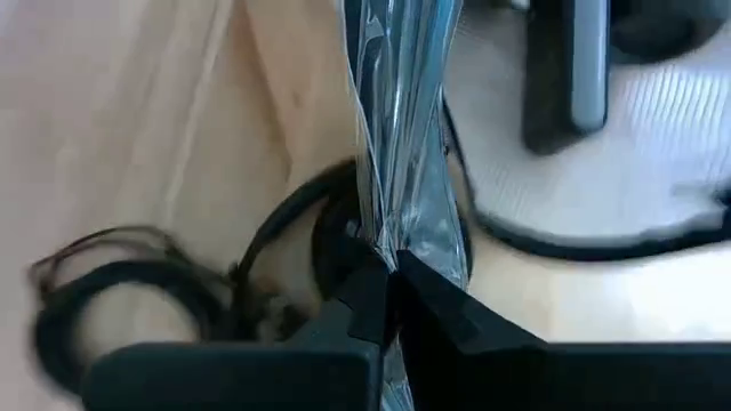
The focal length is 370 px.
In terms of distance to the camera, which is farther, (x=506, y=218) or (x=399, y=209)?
(x=506, y=218)

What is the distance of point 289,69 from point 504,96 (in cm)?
11.6

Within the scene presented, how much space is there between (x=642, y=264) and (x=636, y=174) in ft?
0.169

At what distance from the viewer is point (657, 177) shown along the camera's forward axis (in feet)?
0.700

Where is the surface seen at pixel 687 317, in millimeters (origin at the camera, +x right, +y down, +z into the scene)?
(177, 62, 201)

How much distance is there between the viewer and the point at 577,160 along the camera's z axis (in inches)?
8.10

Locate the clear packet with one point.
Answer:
(383, 246)

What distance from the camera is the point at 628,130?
214 mm

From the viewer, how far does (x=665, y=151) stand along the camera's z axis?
21.6 cm

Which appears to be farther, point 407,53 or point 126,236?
point 126,236

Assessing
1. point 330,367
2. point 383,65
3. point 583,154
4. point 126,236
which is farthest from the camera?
point 583,154

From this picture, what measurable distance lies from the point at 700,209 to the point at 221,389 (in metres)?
0.278

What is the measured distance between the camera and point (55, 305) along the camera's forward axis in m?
0.147

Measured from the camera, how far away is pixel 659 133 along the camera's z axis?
0.710ft

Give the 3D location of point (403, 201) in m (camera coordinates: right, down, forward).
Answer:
(0.012, -0.001, 0.112)

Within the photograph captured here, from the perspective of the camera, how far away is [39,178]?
0.515 feet

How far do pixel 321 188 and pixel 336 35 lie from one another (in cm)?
8.6

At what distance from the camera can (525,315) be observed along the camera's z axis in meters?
0.185
